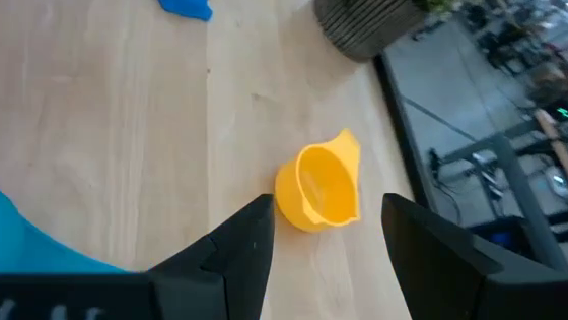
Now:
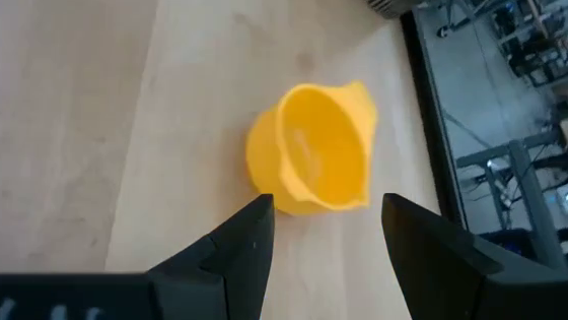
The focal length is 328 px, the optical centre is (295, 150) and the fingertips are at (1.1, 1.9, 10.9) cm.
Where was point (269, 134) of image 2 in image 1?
[292, 183]
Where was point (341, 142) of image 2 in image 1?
[337, 179]
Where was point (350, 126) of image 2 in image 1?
[342, 167]
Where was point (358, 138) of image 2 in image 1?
[348, 174]
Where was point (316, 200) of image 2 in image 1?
[325, 221]
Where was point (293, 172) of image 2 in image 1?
[309, 205]
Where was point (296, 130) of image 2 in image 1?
[306, 175]
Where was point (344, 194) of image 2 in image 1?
[343, 214]
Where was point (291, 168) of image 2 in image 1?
[308, 202]
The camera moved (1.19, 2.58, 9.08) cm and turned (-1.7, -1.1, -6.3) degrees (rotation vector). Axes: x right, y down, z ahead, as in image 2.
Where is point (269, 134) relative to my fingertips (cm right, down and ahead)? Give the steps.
Match in image 1: (292, 183)
Lens distortion: small
Corrected for the turn = (292, 183) rotated by (1.7, 1.1, 6.3) degrees = (295, 173)
Disparity in y = 173 − 134 = 39 px
Pixels from centre = 173 − 150 = 23 px
Depth = (focal length × move down − pixels from centre × move ahead) ÷ disparity = (328 × 2.58 − 23 × 9.08) ÷ 39 = (846.24 − 208.84) ÷ 39 = 637.4 ÷ 39 = 16.3 cm
Right of the camera = (x − centre x) × depth ÷ focal length = (269 − 295) × 16.3 ÷ 328 = -1.3 cm
Down from the camera = (y − centre y) × depth ÷ focal length = (134 − 150) × 16.3 ÷ 328 = -0.8 cm
Offset = (right, down, depth) − fingertips = (-1.3, -0.8, 16.3) − (1.1, 1.9, 10.9) = (-2.4, -2.7, 5.4) cm
Between the fingers? no
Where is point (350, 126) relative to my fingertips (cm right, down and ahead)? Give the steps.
Match in image 1: (342, 167)
Lens distortion: small
Corrected for the turn = (342, 167) rotated by (1.7, 1.1, 6.3) degrees = (347, 163)
Disparity in y = 163 − 126 = 37 px
Pixels from centre = 163 − 150 = 13 px
Depth = (focal length × move down − pixels from centre × move ahead) ÷ disparity = (328 × 2.58 − 13 × 9.08) ÷ 37 = (846.24 − 118.04) ÷ 37 = 728.2 ÷ 37 = 19.7 cm
Right of the camera = (x − centre x) × depth ÷ focal length = (350 − 295) × 19.7 ÷ 328 = 3.3 cm
Down from the camera = (y − centre y) × depth ÷ focal length = (126 − 150) × 19.7 ÷ 328 = -1.4 cm
Offset = (right, down, depth) − fingertips = (3.3, -1.4, 19.7) − (1.1, 1.9, 10.9) = (2.2, -3.3, 8.8) cm
Between the fingers? no
